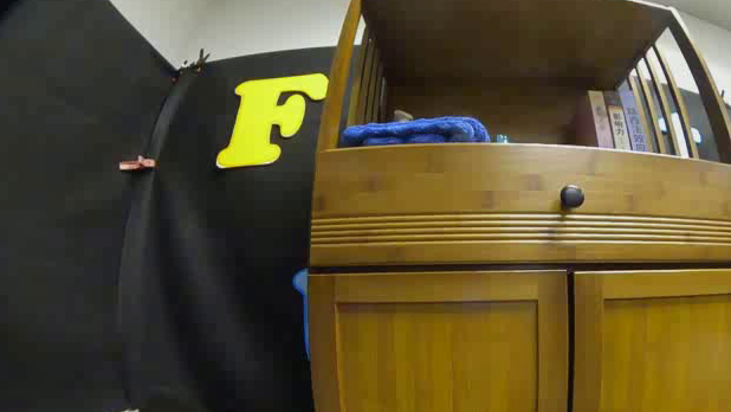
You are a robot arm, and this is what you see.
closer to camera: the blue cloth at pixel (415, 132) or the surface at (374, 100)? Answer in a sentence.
Comparing how far the blue cloth at pixel (415, 132) and the surface at (374, 100) are from the camera, the nearer is the blue cloth at pixel (415, 132).
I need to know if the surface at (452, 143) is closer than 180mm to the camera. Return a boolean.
False
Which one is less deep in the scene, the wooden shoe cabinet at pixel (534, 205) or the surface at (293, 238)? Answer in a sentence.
The nearer to the camera, of the wooden shoe cabinet at pixel (534, 205) and the surface at (293, 238), is the wooden shoe cabinet at pixel (534, 205).
